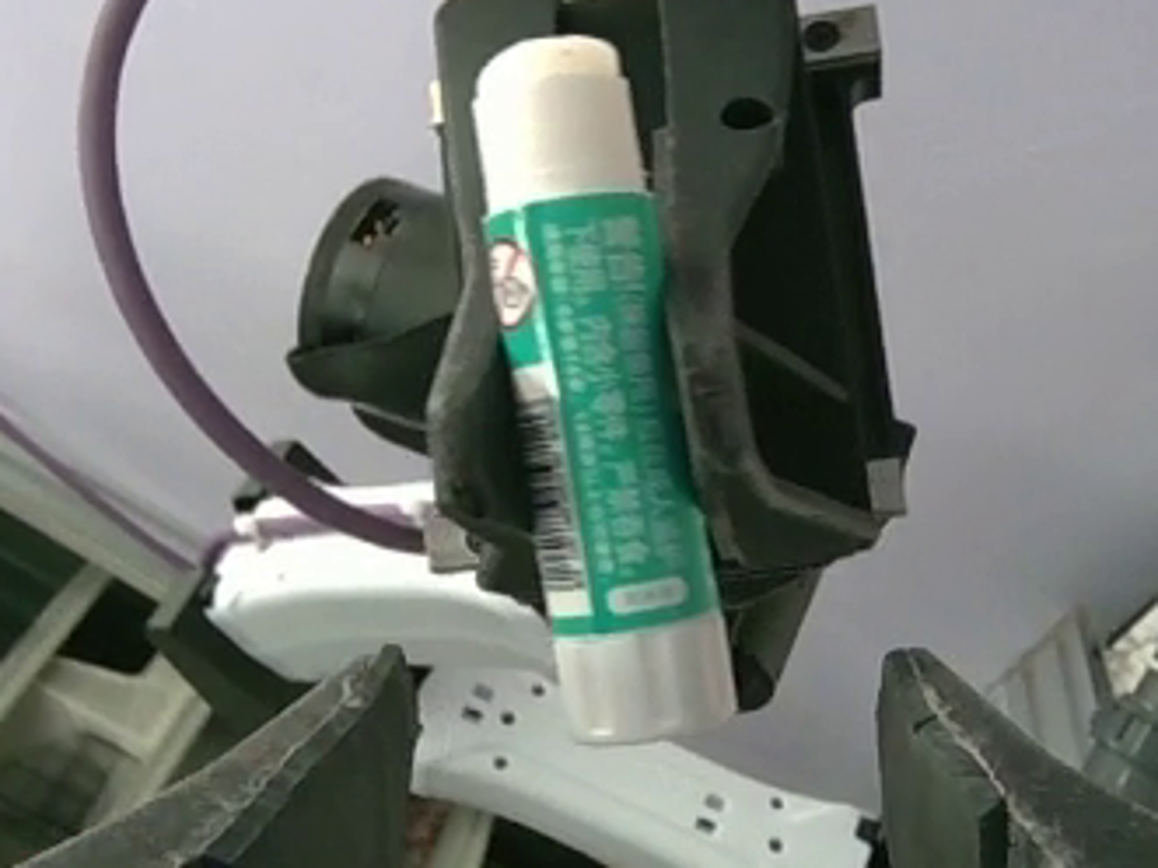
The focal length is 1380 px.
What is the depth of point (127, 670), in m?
2.500
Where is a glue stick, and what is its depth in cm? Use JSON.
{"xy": [572, 239], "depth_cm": 15.1}
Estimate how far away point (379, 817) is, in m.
0.129
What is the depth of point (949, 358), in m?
0.766
